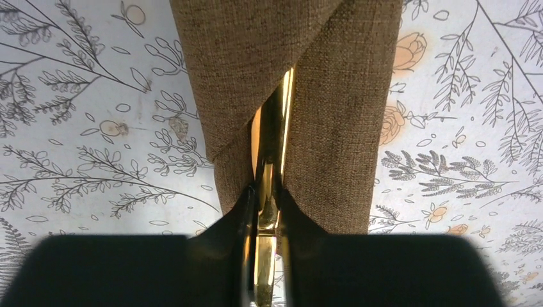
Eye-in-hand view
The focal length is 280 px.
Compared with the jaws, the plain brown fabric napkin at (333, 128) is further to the right in the image.
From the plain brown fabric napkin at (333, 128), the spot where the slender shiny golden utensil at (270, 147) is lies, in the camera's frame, 27 millimeters to the left, 9 millimeters down and 2 millimeters back.
